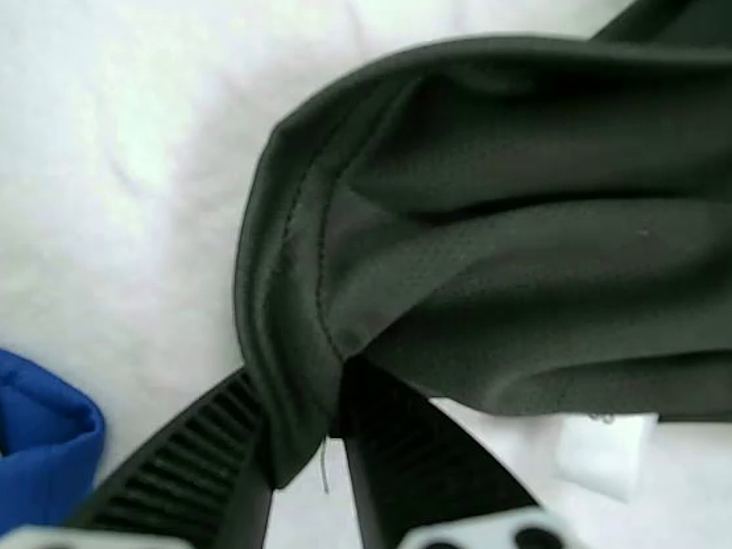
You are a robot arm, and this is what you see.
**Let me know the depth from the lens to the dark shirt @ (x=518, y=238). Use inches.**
From the viewpoint of this photo, the dark shirt @ (x=518, y=238) is 4.2 in away.

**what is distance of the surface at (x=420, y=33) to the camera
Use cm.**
The depth of the surface at (x=420, y=33) is 10.8 cm.

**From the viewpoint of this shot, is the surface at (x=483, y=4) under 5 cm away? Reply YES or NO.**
NO.

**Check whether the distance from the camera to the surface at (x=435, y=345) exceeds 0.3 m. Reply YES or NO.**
NO.

